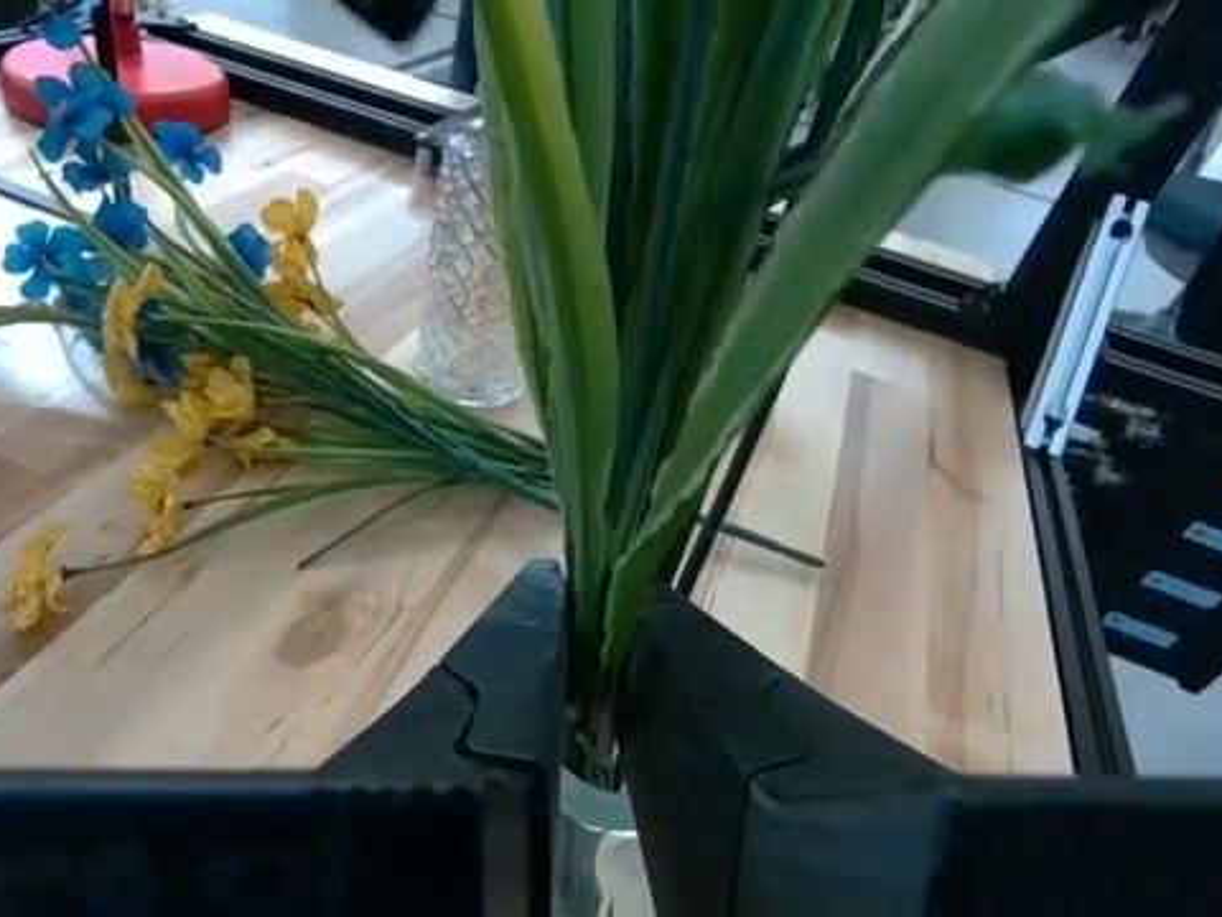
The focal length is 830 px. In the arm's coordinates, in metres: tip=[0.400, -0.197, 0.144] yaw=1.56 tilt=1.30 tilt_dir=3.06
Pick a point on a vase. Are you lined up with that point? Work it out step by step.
Vase: at (467, 329)
Spot straight below the gripper: (596, 610)
Error right in the image ≈ -0.013 m
Error up in the image ≈ 0.251 m
Image right, in the arm's axes = (cos(yaw), sin(yaw)) = (cos(1.56), sin(1.56)) = (0.011, 1.000)
Image up, in the arm's axes = (-sin(yaw), cos(yaw)) = (-1.000, 0.011)
Move = error right × image right + error up × image up = -0.013 × (0.011, 1.000) + 0.251 × (-1.000, 0.011) = (-0.251, -0.010) m
Goal = tip + move = (0.400, -0.197) + (-0.251, -0.010) = (0.149, -0.207) m
Length of the move = √((-0.251)² + (-0.010)²) = 0.251 m
Lined up (within 0.02 m)? 0.251 ≥ 0.02, so no
